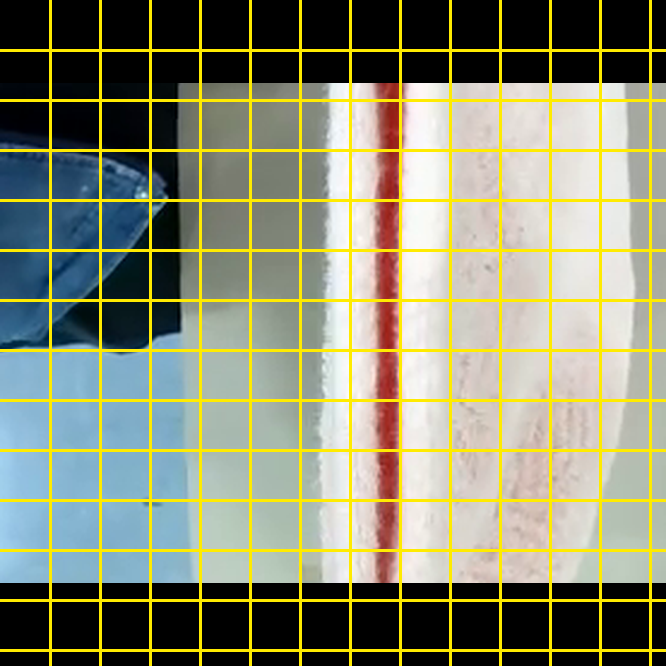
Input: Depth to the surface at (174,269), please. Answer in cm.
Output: 62.9 centimetres.
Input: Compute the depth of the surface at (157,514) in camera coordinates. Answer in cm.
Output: 179.2 centimetres.
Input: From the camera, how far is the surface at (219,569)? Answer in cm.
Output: 63.8 centimetres.
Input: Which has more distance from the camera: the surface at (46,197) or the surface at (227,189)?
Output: The surface at (227,189).
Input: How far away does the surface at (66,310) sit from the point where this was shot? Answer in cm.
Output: 57.5 centimetres.
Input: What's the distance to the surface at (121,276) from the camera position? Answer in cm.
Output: 59.3 centimetres.
